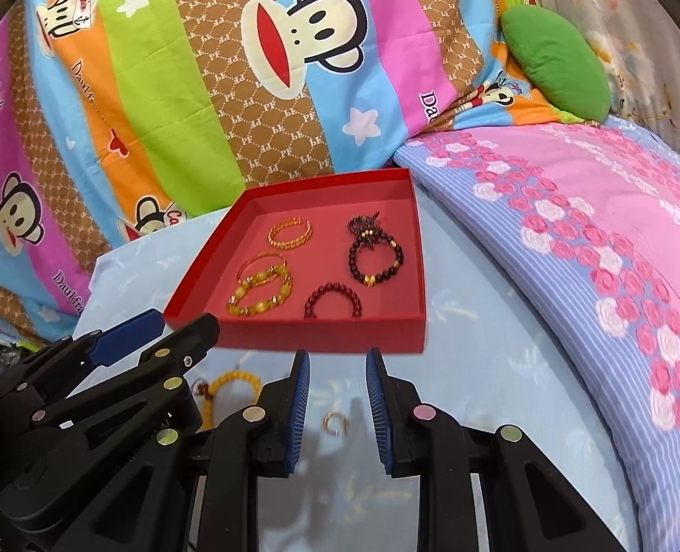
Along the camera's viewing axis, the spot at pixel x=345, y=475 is sixteen centimetres out.
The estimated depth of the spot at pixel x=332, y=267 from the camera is thirty-two centimetres.
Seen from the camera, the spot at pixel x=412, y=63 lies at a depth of thirty-eight centimetres.
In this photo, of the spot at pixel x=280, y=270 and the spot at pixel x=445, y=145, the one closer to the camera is the spot at pixel x=280, y=270.
